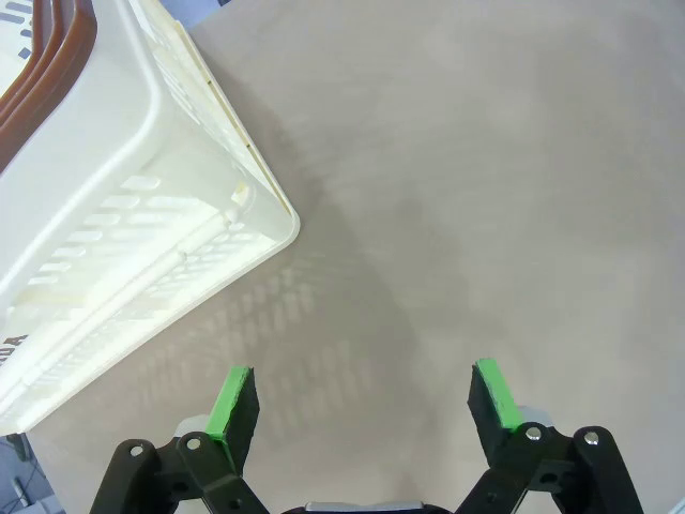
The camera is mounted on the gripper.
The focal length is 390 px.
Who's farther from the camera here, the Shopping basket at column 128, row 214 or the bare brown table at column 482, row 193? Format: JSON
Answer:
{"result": "bare brown table"}
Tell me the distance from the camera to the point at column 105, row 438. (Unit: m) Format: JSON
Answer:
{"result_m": 0.269}
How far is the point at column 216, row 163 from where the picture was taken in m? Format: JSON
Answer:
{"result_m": 0.140}
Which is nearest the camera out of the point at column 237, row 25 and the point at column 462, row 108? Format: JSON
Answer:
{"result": "point at column 462, row 108"}
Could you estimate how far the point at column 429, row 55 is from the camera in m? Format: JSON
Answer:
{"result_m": 0.259}
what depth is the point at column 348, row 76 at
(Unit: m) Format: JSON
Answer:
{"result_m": 0.267}
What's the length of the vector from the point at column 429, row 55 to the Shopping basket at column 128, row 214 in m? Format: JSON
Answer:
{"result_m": 0.239}
